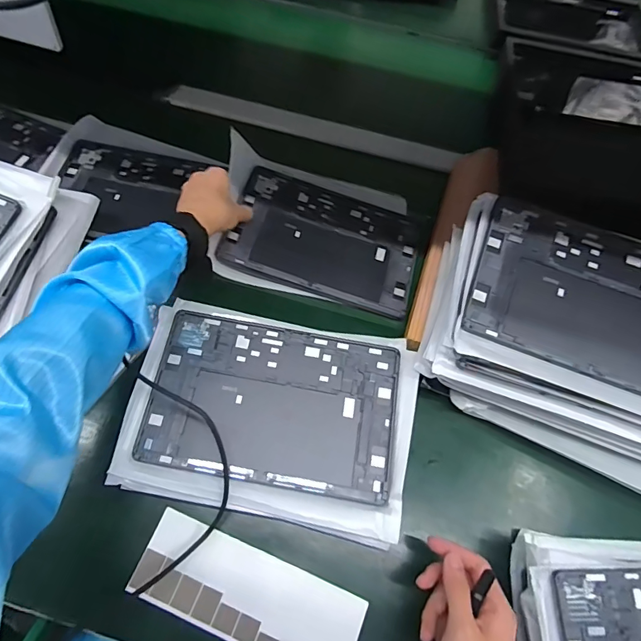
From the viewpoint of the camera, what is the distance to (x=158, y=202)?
60.1 centimetres

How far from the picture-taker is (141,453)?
1.362ft

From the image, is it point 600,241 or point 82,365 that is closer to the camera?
point 82,365

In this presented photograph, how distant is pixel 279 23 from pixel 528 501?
104.9cm

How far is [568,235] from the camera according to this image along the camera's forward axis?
1.613ft

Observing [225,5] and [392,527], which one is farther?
[225,5]

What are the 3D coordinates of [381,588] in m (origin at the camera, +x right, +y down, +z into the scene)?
(0.059, 0.262, 0.417)

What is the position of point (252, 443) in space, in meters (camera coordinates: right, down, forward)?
(-0.070, 0.126, 0.435)

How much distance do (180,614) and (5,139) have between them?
27.27 inches

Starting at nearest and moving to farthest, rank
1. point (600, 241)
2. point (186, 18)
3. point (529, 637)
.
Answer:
point (529, 637) → point (600, 241) → point (186, 18)

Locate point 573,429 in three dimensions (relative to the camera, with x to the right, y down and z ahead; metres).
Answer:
(0.264, 0.115, 0.466)

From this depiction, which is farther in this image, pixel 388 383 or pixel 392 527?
pixel 388 383

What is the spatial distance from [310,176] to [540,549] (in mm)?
536

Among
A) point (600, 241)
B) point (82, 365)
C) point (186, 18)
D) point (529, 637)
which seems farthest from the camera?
point (186, 18)

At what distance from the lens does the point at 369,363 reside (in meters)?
0.485

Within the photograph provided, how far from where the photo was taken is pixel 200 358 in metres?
0.466

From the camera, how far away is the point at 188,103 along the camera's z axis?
0.724 m

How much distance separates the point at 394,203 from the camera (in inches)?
25.69

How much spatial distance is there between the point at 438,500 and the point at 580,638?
6.25 inches

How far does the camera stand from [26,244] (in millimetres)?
466

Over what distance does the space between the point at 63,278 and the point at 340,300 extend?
31.2cm

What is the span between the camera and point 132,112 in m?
0.671

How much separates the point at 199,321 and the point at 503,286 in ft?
1.072
